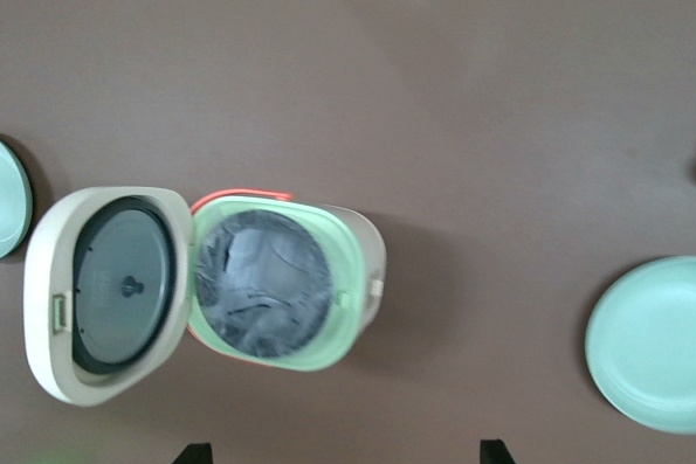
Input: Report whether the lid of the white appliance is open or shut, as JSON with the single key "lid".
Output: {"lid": "open"}
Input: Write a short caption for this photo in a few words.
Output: Open rice cooker between two plates
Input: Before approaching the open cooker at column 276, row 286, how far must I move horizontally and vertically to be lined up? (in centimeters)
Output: 8.3 cm to the left and 1.6 cm up
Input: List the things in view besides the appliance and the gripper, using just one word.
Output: Plates
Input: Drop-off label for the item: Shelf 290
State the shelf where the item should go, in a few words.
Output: Shelf 290
